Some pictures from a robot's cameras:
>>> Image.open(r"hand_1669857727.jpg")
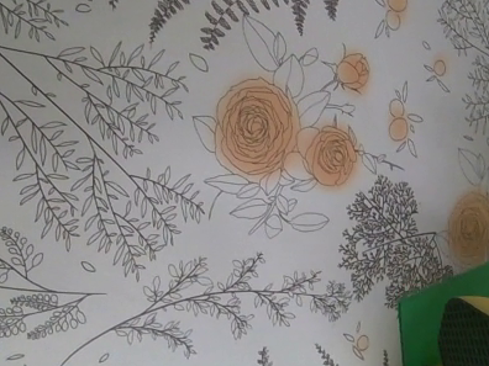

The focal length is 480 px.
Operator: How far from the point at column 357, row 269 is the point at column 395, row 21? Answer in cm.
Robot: 11.8 cm.
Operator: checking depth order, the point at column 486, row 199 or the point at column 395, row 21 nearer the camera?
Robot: The point at column 395, row 21.
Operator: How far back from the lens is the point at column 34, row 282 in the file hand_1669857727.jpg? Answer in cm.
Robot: 15.5 cm.
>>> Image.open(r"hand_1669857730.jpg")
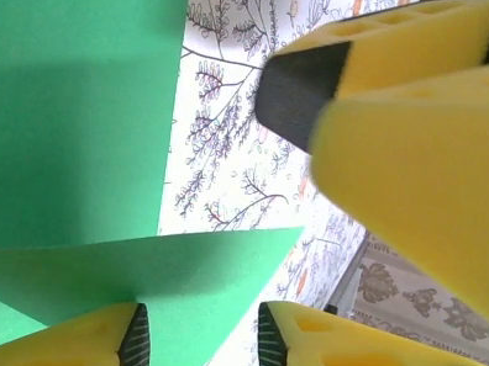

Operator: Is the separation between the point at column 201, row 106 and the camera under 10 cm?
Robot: No.
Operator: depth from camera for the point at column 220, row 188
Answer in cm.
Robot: 18.3 cm.
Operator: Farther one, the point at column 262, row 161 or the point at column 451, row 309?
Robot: The point at column 451, row 309.
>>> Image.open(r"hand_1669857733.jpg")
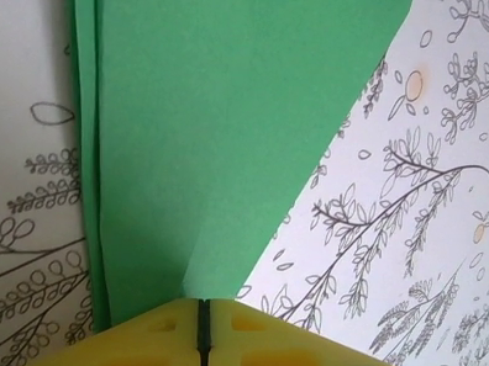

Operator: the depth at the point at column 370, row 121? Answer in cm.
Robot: 13.0 cm.
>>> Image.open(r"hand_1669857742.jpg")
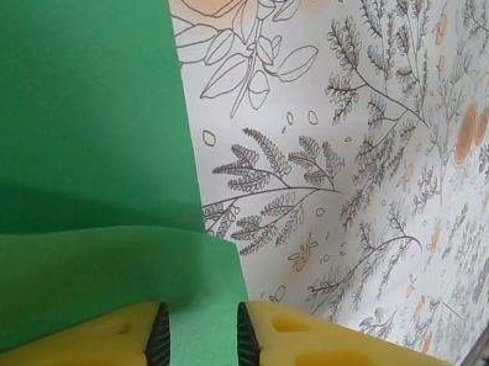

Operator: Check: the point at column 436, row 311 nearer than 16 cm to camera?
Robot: No.
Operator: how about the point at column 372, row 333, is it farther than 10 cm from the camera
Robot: Yes.
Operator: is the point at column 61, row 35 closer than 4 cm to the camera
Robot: No.
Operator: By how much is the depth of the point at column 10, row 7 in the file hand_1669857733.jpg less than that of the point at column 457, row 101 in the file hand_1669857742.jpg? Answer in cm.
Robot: 21.3 cm.
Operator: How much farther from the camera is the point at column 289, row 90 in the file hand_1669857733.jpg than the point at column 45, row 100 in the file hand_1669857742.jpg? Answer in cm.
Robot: 2.8 cm.
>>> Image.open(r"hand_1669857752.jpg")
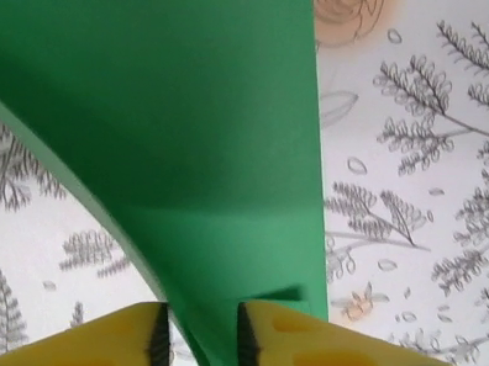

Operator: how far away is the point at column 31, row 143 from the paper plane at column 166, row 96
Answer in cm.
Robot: 3.5 cm.
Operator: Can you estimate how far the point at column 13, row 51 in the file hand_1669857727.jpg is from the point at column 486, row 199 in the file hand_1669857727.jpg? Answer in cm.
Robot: 24.9 cm.
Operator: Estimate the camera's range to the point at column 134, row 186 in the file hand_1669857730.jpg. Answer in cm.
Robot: 12.9 cm.
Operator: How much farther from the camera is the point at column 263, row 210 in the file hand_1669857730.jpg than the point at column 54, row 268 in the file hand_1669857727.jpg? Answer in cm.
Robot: 8.1 cm.
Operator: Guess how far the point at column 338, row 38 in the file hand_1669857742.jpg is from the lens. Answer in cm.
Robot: 14.9 cm.
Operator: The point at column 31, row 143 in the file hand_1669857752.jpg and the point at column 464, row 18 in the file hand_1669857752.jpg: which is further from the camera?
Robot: The point at column 464, row 18 in the file hand_1669857752.jpg.
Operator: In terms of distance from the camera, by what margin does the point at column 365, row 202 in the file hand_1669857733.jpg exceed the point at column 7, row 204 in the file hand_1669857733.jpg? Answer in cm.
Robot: 7.0 cm.
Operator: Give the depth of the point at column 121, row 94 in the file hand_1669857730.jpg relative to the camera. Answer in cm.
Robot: 11.2 cm.
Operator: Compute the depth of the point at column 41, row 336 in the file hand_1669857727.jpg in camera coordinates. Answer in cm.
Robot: 15.8 cm.
